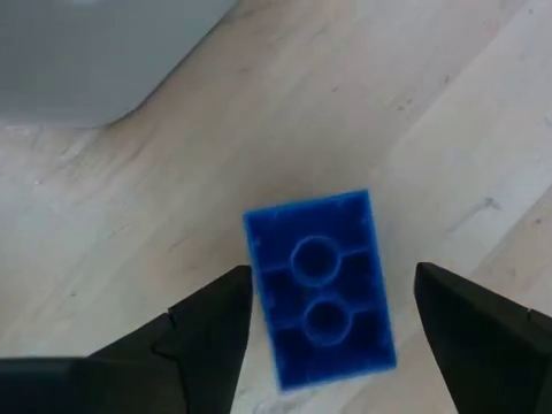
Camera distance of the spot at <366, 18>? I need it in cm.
10.9 cm
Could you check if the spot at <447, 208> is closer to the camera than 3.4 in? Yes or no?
no
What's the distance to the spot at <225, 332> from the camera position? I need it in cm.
8.2 cm
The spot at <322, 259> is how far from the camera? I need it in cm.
9.5 cm
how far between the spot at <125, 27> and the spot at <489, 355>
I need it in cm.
9.5 cm
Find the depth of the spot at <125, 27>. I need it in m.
0.075 m
